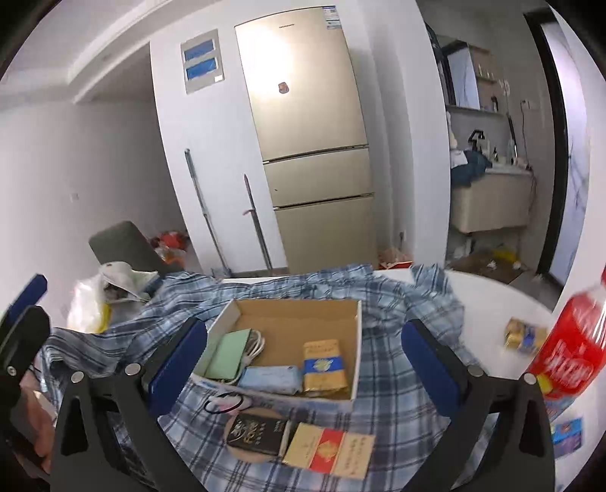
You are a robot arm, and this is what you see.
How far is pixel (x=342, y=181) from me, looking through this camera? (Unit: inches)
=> 43.4
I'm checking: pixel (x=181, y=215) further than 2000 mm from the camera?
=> Yes
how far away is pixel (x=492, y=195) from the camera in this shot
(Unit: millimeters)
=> 1061
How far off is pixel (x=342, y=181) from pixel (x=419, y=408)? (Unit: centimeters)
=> 104.5
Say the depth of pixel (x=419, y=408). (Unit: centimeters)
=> 21.3
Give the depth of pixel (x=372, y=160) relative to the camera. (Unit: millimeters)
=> 1509
